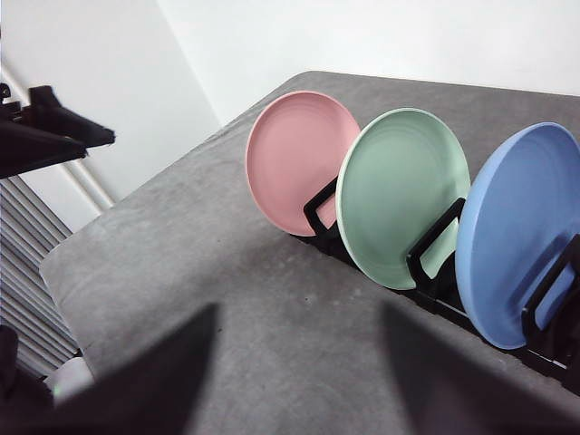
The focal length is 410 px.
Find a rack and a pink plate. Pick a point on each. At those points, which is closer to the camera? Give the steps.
Rack: at (447, 285), depth ≈ 45.7 cm
Pink plate: at (301, 159), depth ≈ 58.8 cm
Comparison: 45.7 < 58.8
Closer: rack
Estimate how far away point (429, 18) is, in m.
0.746
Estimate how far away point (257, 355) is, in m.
0.483
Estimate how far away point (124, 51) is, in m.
1.429
